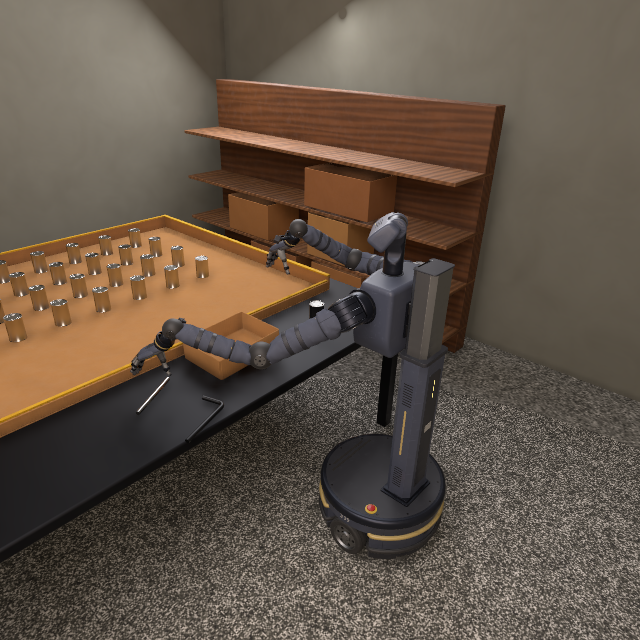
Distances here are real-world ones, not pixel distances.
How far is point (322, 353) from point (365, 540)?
780 millimetres

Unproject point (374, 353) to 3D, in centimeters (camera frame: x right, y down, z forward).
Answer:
(37.6, 23.1, 363.1)

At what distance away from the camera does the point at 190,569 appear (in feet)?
6.928

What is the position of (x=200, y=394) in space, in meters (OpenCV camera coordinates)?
(-0.442, 0.275, 1.947)

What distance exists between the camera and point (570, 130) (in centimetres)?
296.1

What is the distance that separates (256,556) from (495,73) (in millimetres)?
2924

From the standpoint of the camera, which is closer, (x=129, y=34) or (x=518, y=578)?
(x=518, y=578)

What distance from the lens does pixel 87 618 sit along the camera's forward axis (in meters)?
1.923

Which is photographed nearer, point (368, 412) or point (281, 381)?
point (281, 381)

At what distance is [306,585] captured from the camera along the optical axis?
6.768ft

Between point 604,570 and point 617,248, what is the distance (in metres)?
1.746

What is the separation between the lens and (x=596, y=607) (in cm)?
201.3

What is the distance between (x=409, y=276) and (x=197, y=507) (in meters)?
1.439

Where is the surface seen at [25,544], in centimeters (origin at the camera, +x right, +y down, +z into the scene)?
(-77.4, 59.0, 138.5)

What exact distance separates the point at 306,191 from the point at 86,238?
4.743ft

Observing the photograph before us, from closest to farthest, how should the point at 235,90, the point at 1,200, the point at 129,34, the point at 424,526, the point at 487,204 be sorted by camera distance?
the point at 424,526 → the point at 487,204 → the point at 1,200 → the point at 129,34 → the point at 235,90

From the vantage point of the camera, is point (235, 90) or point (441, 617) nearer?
point (441, 617)

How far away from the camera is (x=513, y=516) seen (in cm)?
239.5

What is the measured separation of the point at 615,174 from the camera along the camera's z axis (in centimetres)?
288.6

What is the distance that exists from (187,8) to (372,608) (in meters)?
4.343

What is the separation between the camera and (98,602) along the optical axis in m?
1.978

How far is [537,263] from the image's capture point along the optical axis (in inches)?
131.47

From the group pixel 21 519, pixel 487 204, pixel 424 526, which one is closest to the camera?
pixel 21 519
